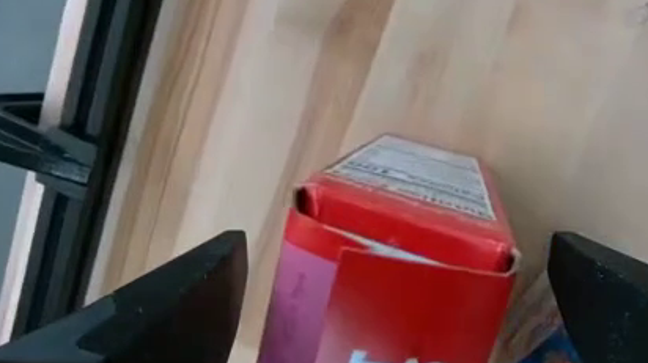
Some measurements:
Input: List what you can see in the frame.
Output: A red box with a white printed label panel, a wooden surface, two black gripper fingers, a black rail-like part at the left, and part of a shiny blue item at the lower right.
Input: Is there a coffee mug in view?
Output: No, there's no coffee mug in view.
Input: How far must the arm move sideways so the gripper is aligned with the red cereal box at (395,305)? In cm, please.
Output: left by 0.4cm
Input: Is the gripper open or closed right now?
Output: It's open
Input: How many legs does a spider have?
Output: Eight legs
